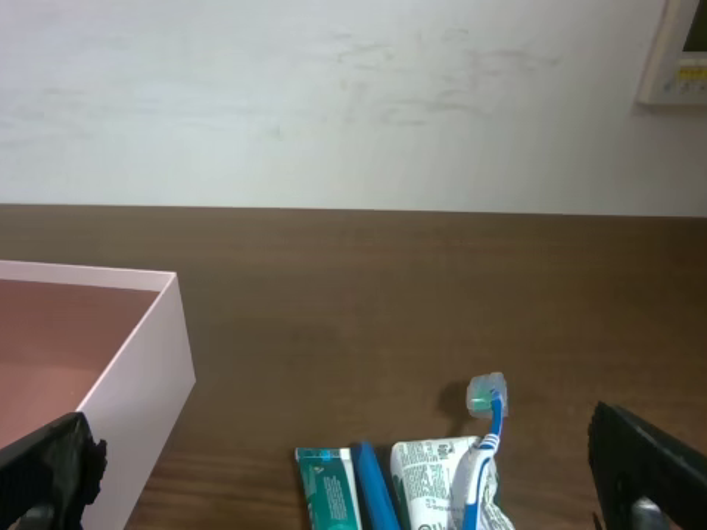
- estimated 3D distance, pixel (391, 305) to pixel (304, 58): 30.3 cm
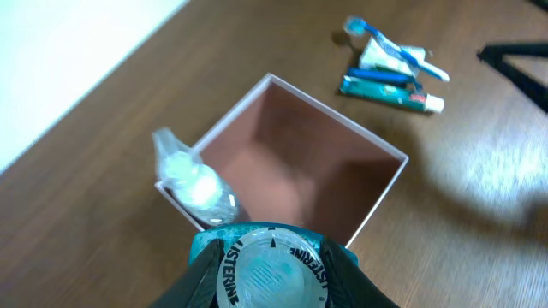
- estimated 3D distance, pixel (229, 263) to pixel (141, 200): 36.1 cm
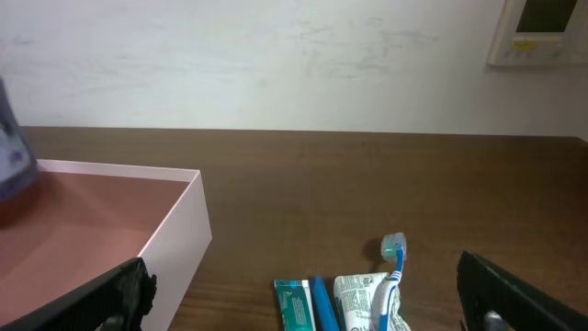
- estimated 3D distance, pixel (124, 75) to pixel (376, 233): 55.8 cm
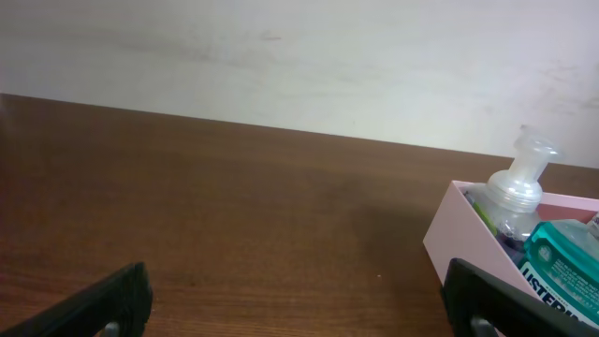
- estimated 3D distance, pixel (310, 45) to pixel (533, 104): 46.4 cm
